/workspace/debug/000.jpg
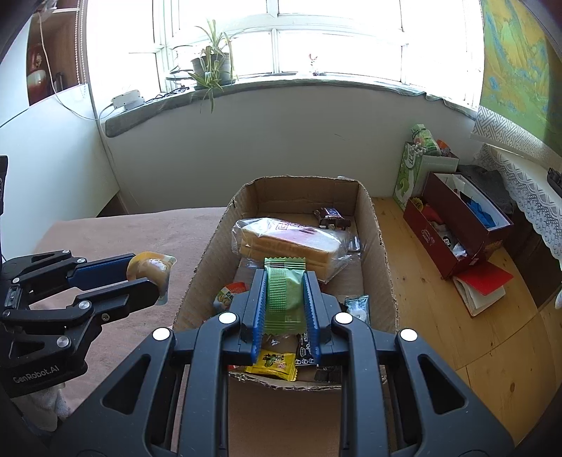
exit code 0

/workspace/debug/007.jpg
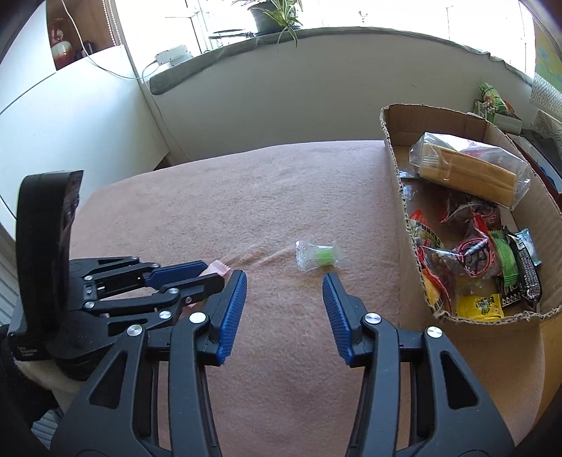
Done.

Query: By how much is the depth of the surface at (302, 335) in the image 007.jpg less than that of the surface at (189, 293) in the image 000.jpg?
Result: 40 millimeters
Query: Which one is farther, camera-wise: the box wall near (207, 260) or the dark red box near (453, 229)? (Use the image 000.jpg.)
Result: the dark red box
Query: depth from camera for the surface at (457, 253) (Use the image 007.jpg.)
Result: 106 millimeters
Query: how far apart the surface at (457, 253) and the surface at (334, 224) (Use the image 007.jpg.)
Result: 112 millimeters
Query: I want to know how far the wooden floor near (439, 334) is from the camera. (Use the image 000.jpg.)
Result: 372 millimeters
